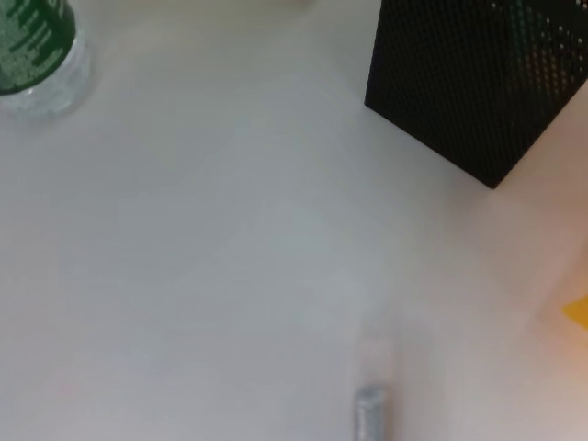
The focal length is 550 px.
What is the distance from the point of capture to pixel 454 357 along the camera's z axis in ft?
0.73

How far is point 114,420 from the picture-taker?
0.705 ft

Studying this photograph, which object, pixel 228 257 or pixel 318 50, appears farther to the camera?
pixel 318 50

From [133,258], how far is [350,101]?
12.0cm

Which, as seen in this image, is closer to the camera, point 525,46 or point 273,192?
point 525,46

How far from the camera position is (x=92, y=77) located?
0.26m

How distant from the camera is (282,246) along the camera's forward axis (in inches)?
9.31

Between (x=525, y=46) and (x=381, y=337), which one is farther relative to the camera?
(x=381, y=337)

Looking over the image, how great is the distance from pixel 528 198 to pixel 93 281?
18.8cm

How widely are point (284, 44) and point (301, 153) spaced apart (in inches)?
2.29

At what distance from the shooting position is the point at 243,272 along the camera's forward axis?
233mm

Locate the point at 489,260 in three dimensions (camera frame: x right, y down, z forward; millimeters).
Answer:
(79, 16, 234)

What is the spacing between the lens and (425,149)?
250mm

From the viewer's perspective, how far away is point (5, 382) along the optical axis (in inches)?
8.64

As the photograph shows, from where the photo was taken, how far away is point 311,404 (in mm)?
216

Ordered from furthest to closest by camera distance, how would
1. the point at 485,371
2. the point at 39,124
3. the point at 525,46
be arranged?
the point at 39,124
the point at 485,371
the point at 525,46

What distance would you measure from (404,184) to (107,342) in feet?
0.46

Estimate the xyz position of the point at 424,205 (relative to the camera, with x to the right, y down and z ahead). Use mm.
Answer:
(54, -7, 242)

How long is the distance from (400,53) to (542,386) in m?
0.14

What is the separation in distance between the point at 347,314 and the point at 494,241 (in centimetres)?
7.0

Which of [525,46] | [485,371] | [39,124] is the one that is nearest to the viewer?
[525,46]

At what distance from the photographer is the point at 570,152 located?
0.819 ft

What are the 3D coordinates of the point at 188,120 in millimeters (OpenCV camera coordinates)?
(-51, -46, 256)
